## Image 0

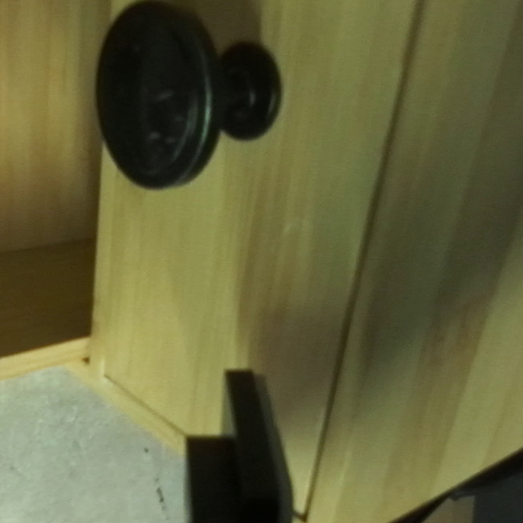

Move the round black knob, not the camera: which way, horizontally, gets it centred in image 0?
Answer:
Right.
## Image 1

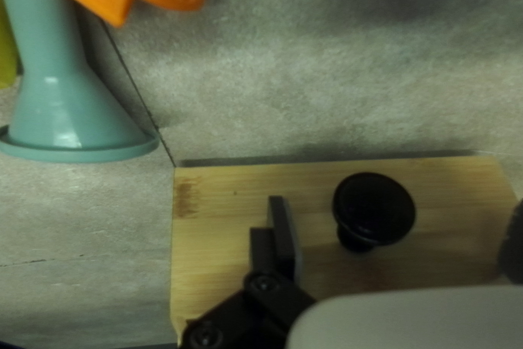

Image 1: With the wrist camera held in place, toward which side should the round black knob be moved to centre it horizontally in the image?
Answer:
Left.
